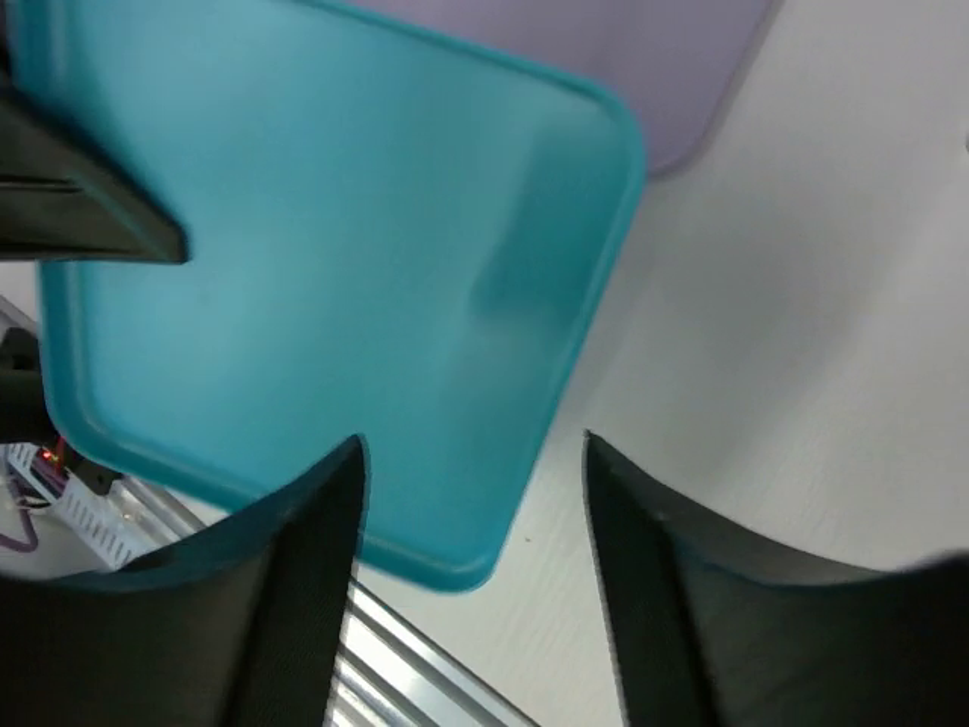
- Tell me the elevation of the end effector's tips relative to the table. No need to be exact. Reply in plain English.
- The drop is 21 centimeters.
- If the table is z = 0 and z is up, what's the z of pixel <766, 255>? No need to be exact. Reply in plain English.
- Its height is 0 centimeters.
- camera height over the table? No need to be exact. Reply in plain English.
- It's 35 centimeters up.
